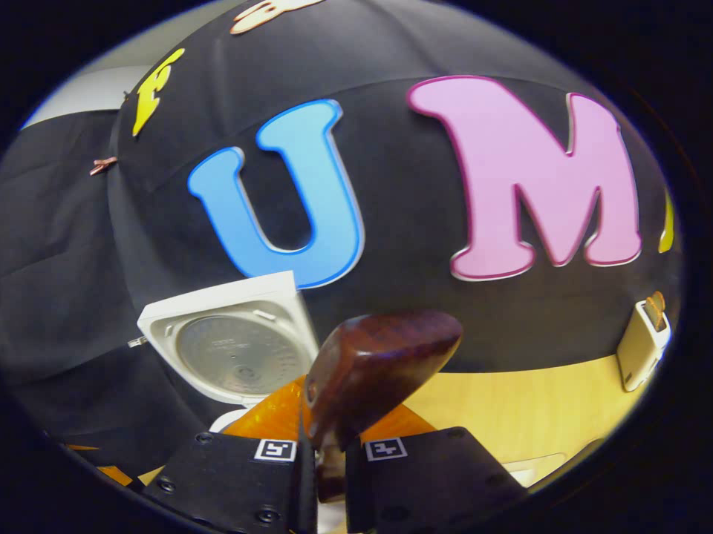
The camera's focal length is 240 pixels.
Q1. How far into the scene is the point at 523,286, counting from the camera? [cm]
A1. 31.9 cm.

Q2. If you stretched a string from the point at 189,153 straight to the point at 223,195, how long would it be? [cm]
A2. 12.7 cm.

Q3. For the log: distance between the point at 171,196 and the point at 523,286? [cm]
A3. 67.7 cm.

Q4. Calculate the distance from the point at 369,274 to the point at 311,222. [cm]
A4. 12.8 cm.

